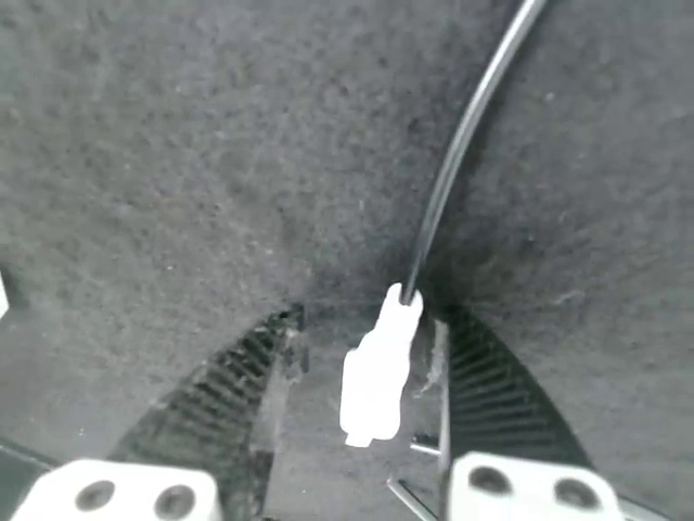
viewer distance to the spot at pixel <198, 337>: 13.9 centimetres.
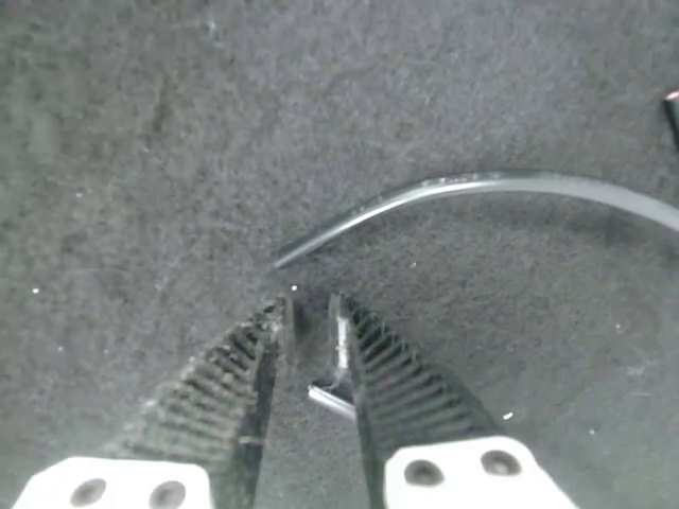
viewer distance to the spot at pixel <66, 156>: 11.1 centimetres.
